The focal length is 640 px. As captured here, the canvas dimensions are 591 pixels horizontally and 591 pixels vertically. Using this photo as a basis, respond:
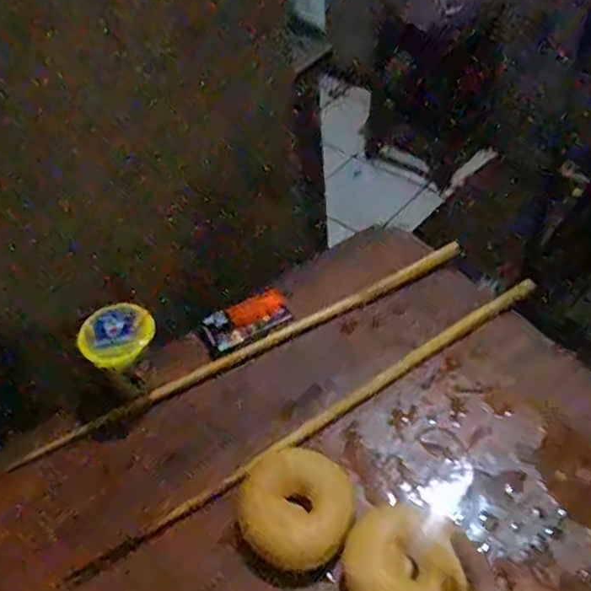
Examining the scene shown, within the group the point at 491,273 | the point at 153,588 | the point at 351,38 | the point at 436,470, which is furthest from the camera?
the point at 491,273

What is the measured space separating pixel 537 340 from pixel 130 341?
1.413 feet

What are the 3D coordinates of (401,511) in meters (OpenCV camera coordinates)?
(0.090, 0.183, 0.540)

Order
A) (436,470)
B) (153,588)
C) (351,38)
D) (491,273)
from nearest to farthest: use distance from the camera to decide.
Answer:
(153,588) < (436,470) < (351,38) < (491,273)

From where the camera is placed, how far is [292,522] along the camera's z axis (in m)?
0.56

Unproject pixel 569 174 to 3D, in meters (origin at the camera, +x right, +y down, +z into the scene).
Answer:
(0.304, -0.135, 0.713)

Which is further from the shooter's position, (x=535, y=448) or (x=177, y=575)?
(x=535, y=448)

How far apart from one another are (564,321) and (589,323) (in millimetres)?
25

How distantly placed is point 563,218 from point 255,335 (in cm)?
36.8

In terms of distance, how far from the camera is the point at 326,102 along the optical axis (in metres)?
0.70

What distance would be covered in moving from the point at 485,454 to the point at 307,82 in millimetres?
420

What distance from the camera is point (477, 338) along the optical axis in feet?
2.28

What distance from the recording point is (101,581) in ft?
1.76

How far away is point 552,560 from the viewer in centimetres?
54.4

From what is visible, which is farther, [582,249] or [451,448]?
[582,249]

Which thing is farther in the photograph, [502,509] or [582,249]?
[582,249]

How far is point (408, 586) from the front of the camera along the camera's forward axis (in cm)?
51.2

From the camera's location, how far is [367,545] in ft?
1.75

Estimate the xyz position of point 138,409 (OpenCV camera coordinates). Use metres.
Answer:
(-0.163, 0.119, 0.665)

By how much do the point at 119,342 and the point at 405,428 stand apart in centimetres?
29.2

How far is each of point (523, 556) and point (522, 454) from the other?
9.3 cm

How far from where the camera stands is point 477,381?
66.3 centimetres

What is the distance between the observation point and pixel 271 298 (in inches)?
28.30
